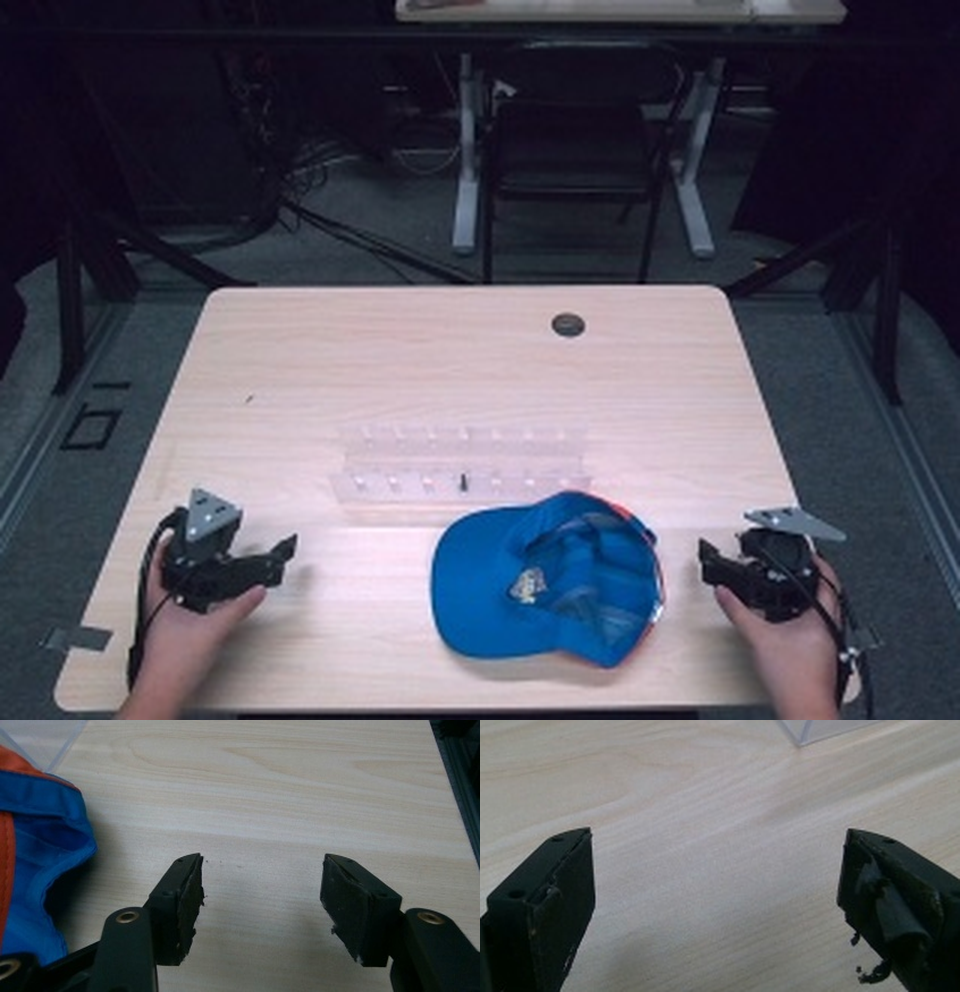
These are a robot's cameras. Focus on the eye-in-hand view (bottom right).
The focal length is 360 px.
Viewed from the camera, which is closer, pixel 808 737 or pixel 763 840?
pixel 763 840

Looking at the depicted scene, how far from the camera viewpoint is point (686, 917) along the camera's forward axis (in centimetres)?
12.3

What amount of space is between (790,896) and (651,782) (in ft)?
0.237

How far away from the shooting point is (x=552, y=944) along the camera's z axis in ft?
0.219

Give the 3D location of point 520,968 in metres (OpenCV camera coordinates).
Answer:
(-0.035, 0.020, 0.061)

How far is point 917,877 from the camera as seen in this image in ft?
0.255

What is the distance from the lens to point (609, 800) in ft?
0.471

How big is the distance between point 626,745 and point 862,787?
104mm

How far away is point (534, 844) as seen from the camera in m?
0.131

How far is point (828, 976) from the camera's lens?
11.9 cm

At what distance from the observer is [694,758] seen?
158mm

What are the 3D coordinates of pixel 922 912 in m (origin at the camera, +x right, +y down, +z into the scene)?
(0.040, 0.011, 0.077)

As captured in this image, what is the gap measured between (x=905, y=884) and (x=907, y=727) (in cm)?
12.7

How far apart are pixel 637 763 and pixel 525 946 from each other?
0.358 feet

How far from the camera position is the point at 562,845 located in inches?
3.07

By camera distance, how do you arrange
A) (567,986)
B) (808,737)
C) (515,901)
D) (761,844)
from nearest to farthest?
(515,901) → (567,986) → (761,844) → (808,737)

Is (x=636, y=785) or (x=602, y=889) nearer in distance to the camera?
(x=602, y=889)

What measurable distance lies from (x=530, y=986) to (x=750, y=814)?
0.103 meters

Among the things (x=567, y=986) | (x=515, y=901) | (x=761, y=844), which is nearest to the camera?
(x=515, y=901)

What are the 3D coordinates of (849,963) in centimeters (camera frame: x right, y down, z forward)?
(4.0, 3.4, 12.1)

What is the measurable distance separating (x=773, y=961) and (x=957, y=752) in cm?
13.2

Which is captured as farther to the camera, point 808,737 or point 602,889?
point 808,737

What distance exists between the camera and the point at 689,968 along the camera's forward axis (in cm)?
11.6
